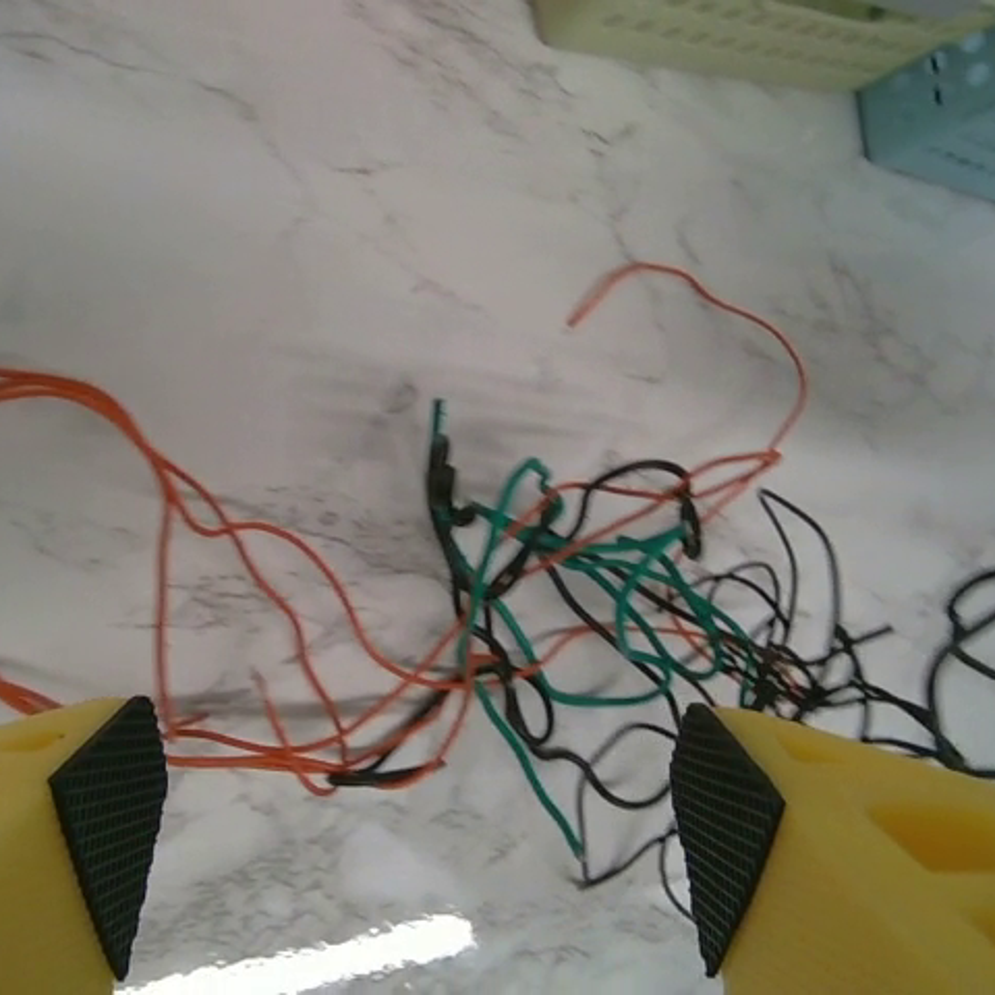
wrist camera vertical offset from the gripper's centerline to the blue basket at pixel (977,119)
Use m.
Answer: Up by 0.045m
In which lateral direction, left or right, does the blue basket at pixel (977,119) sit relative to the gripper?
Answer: Right
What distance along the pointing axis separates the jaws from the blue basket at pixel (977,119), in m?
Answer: 0.323m
